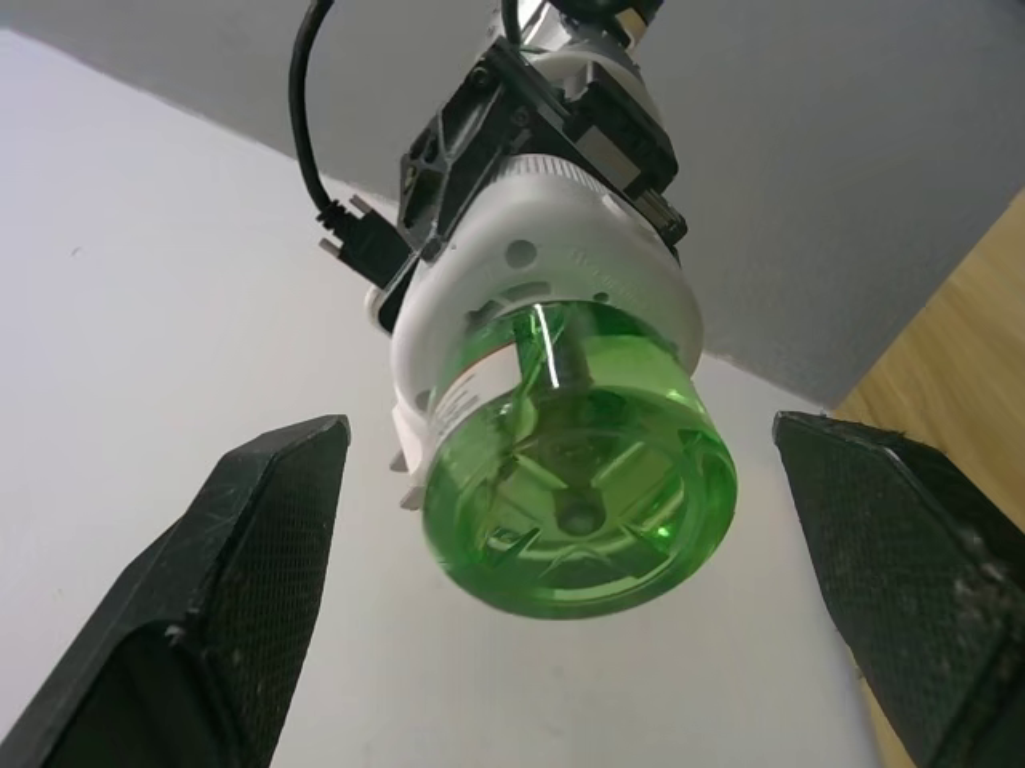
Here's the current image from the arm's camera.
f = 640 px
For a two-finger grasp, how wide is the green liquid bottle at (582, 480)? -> 45mm.
